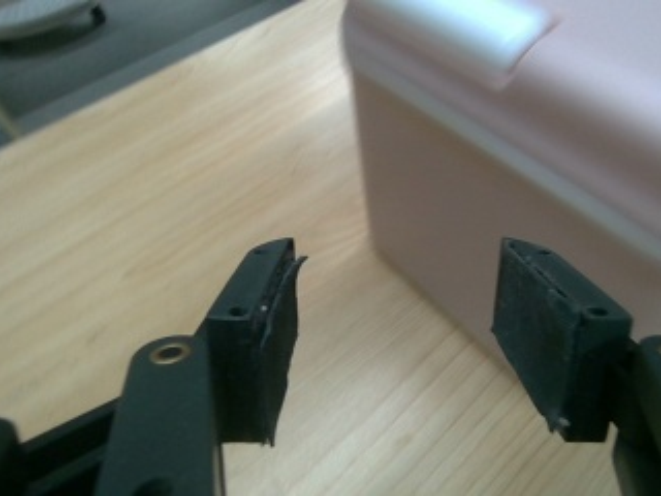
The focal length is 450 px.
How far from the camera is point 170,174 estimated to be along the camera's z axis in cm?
32.6

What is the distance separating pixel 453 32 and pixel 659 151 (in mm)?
68

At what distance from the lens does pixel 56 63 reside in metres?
1.575

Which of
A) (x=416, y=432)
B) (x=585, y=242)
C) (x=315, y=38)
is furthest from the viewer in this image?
(x=315, y=38)

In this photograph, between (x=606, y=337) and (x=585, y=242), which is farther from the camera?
(x=585, y=242)

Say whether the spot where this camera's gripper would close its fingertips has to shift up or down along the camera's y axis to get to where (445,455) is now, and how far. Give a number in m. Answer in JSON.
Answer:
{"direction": "down", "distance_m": 0.087}

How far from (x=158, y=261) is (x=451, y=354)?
183mm

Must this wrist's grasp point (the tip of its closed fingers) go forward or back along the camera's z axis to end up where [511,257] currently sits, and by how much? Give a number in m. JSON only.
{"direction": "back", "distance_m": 0.021}

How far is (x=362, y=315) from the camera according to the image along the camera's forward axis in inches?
9.66

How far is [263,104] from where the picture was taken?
360 mm

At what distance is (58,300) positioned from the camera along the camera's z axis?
0.274 m

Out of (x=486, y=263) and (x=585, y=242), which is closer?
(x=585, y=242)

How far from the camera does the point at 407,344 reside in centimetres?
23.3

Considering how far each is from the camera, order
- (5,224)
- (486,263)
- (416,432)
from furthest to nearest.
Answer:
(5,224)
(416,432)
(486,263)

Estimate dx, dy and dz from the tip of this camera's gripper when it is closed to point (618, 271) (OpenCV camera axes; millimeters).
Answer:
(74, 0, 21)

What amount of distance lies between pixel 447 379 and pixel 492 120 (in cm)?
13.3

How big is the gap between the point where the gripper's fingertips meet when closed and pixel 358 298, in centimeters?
14.0

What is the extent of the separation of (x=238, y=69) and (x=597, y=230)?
0.342 m

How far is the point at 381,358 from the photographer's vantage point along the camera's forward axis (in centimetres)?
23.0

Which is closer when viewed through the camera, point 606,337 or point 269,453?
point 606,337

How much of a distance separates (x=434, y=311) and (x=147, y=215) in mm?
197

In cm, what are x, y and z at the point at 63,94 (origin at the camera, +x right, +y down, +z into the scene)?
(-85.4, -49.2, 146.7)

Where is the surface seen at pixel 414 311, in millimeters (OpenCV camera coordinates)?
(46, 34, 243)

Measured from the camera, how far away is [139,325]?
0.845 ft

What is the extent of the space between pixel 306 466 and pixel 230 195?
0.587ft

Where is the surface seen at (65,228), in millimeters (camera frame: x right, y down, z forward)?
(-177, -13, 306)

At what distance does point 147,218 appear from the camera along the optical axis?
0.304 m
